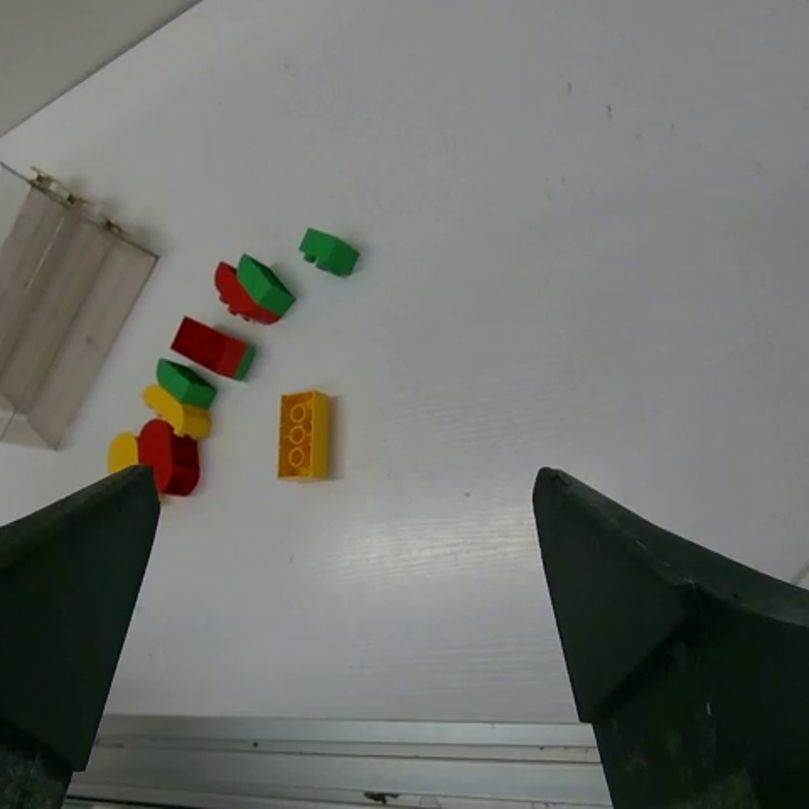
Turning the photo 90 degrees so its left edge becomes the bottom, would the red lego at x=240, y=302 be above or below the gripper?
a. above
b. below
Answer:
b.
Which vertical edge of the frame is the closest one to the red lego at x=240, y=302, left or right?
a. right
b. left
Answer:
b.
